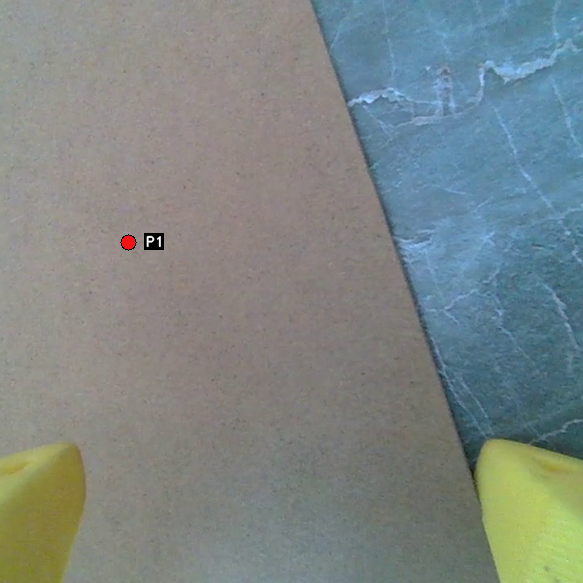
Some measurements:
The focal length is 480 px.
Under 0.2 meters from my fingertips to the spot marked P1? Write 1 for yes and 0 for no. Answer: 1
